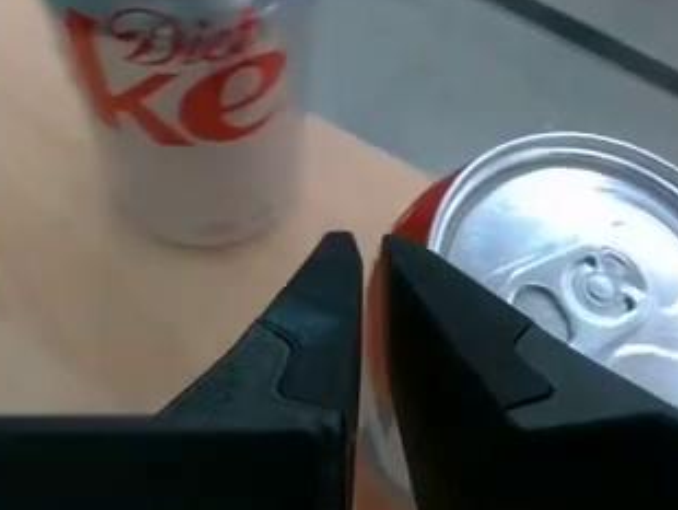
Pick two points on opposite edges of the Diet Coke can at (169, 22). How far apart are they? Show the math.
True span ≈ 5.5 cm
Opposite edges: (62, 22), (311, 22)
Apparent span = 311 - 62 = 249 px
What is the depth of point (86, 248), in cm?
23.5
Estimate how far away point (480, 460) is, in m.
0.064
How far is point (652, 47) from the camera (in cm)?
160.2
